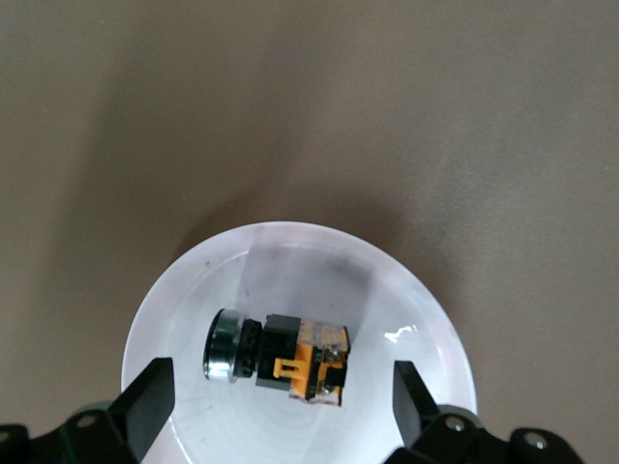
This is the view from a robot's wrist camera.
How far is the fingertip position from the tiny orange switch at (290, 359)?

about 0.008 meters

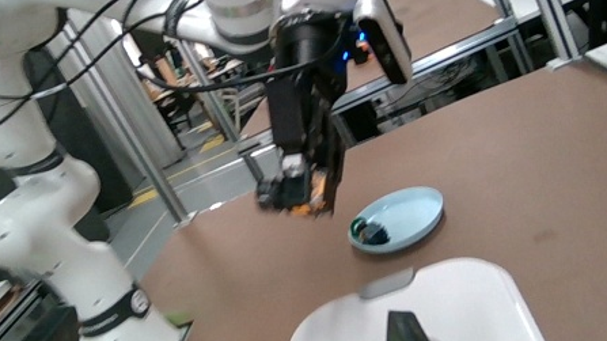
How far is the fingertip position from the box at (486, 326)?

about 0.358 meters

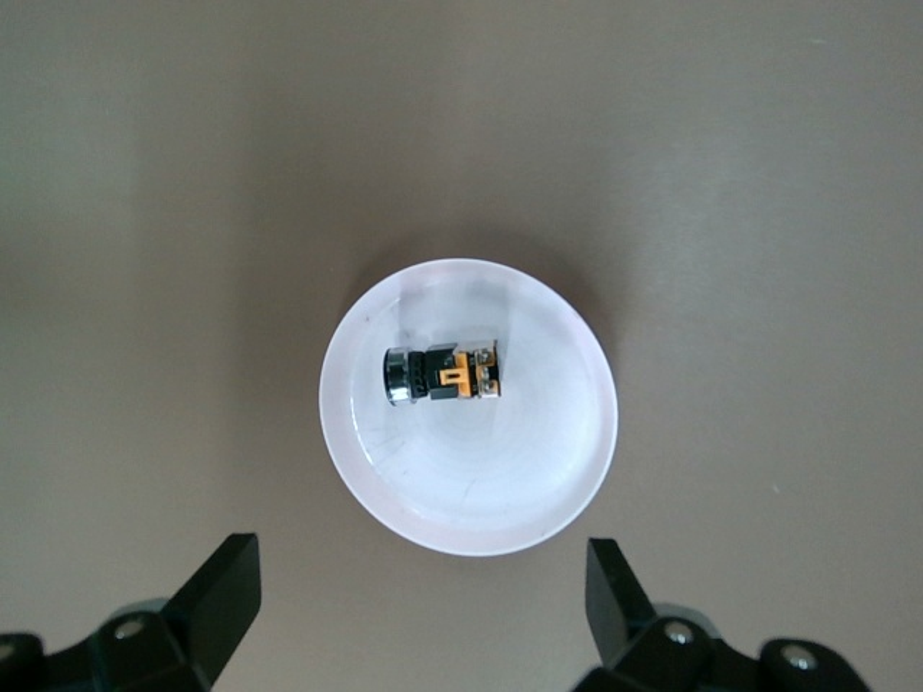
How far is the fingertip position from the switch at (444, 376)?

about 0.158 meters

